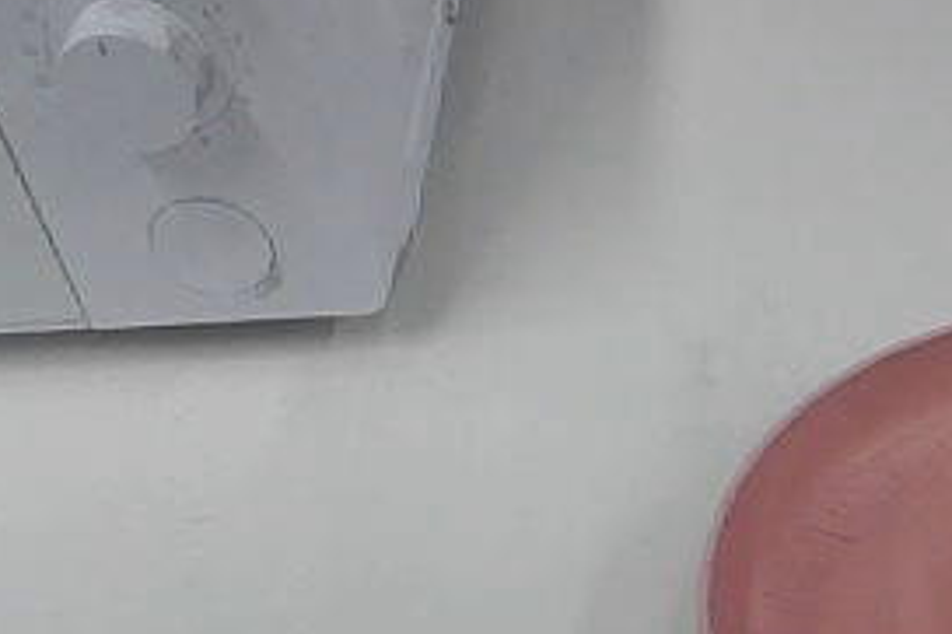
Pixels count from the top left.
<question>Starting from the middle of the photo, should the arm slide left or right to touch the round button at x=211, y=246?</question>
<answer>Left.</answer>
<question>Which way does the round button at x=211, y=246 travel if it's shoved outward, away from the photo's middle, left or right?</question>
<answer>Left.</answer>
